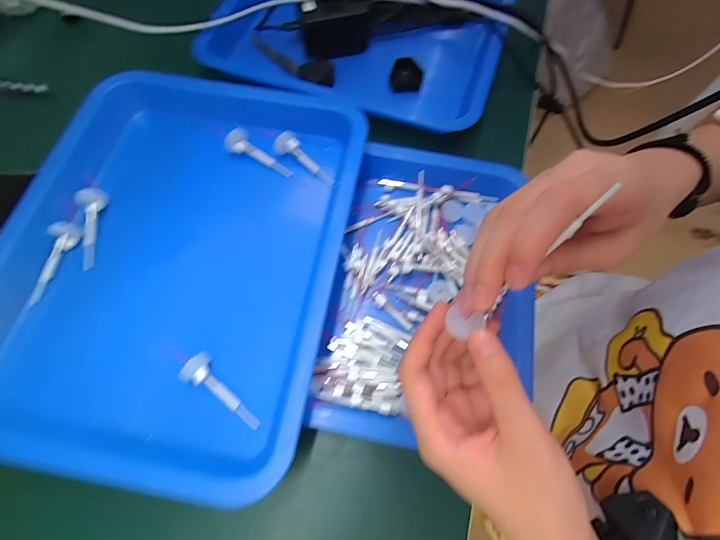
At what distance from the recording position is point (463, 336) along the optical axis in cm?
19.3

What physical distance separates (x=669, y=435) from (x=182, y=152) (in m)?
0.450

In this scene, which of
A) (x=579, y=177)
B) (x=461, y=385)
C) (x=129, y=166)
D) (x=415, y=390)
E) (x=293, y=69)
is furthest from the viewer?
(x=293, y=69)

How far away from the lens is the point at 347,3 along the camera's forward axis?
16.44 inches

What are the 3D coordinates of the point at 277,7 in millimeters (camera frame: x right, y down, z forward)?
(-92, -295, 418)

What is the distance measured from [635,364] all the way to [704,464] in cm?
9.8

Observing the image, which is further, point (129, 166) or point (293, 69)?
point (293, 69)

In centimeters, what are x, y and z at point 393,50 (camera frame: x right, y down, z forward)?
(4.1, -26.8, 45.1)

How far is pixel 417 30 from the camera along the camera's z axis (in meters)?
0.472

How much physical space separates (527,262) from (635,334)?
0.740 ft

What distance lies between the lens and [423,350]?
198 millimetres

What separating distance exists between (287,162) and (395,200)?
11.0cm

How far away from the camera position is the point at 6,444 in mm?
233

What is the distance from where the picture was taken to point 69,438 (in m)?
0.243

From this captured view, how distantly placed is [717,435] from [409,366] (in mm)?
191

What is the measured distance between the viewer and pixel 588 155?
6.94 inches

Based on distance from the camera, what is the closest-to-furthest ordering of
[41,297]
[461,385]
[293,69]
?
[461,385], [41,297], [293,69]

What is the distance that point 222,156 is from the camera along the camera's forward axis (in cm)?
34.8

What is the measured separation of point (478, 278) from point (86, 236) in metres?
0.319

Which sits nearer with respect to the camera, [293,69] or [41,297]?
[41,297]

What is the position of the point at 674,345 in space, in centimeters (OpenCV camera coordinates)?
(22.7, 5.4, 26.3)

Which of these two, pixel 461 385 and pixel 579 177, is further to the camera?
pixel 461 385

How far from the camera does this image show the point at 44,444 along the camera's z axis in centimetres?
23.6
